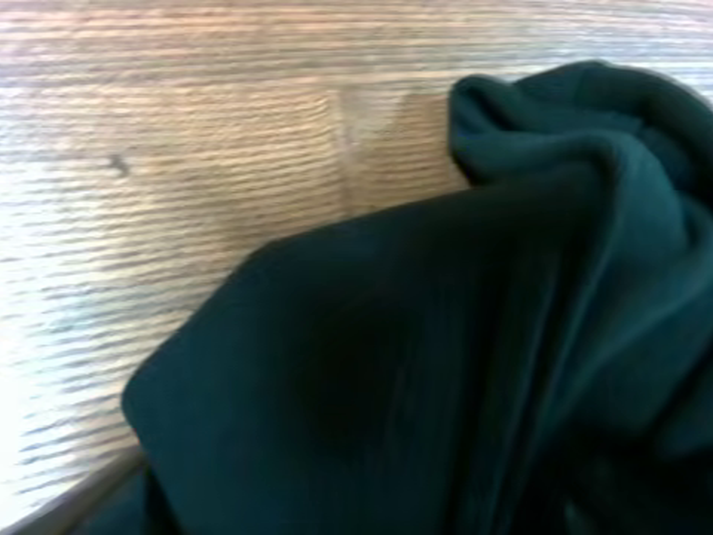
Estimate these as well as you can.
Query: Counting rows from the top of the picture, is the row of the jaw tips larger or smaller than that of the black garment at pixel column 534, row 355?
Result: Larger.
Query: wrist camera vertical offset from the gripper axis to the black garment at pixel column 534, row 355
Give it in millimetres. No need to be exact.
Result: Up by 22 mm.
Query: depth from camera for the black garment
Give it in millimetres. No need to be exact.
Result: 83 mm.
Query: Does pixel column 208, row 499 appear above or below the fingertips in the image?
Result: Below.
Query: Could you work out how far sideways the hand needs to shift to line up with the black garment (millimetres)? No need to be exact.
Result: Right by 28 mm.
